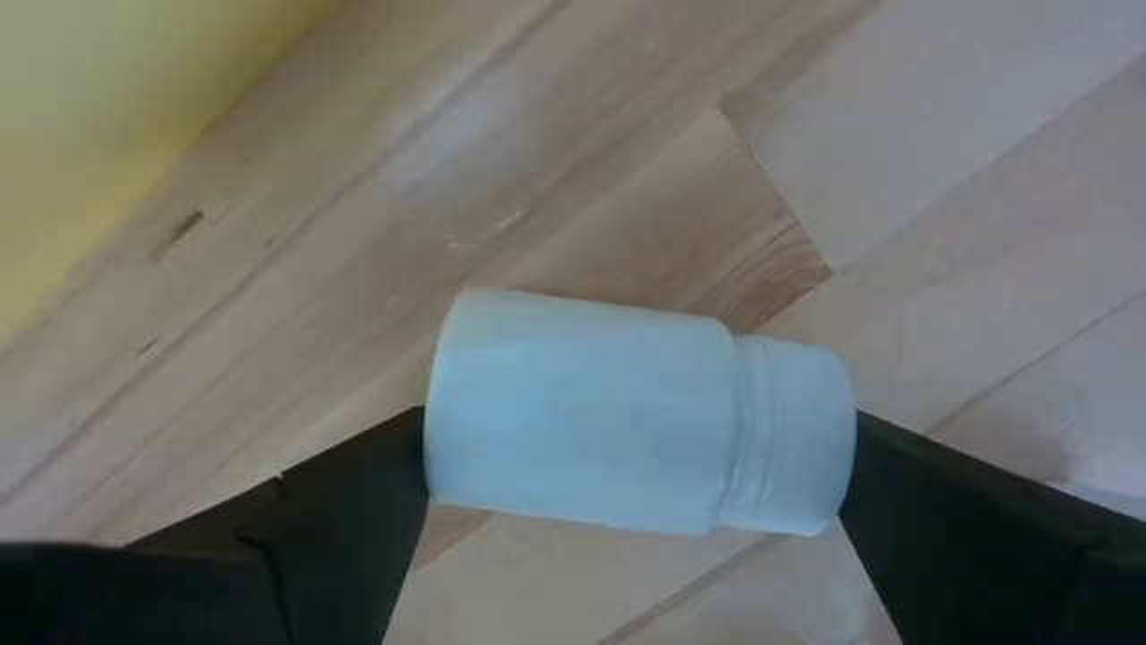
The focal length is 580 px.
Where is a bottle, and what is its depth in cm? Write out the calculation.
Location: (636, 439)
Endpoints: (428, 391), (854, 448)
Size in pixels = sqrt((854 - 428)**2 + (448 - 391)**2) = 430 px
Real size ~ 7.0 cm
Depth = focal length * real size / size in pixels = 580 * 7.0 / 430 = 9.4 cm
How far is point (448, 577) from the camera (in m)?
0.144
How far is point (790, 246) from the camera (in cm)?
12.3
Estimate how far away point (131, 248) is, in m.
0.126
